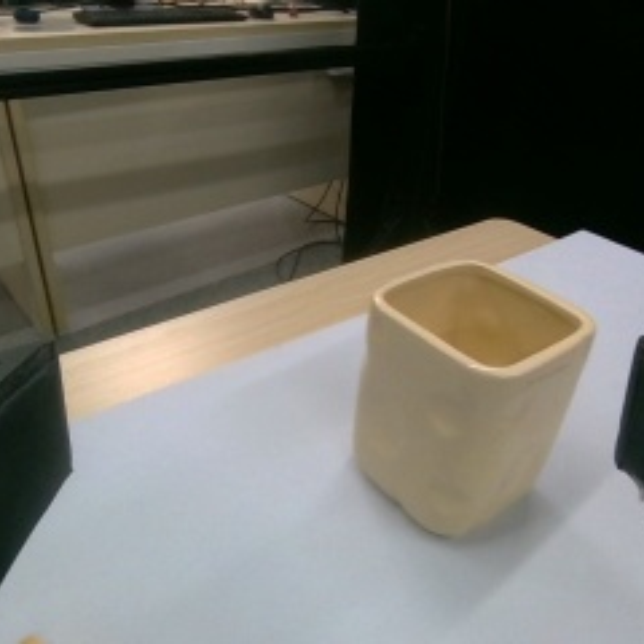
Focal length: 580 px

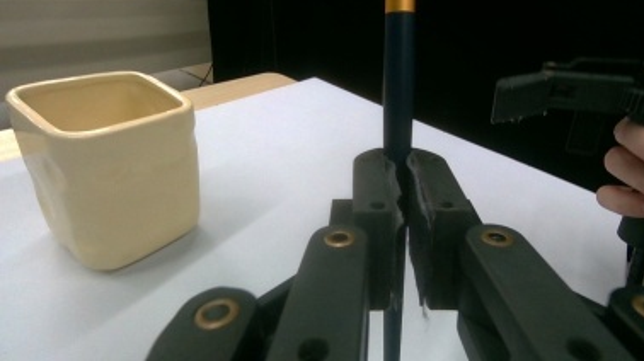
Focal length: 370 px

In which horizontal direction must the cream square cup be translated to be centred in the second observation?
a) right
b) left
a
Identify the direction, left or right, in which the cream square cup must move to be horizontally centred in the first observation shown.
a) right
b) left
b
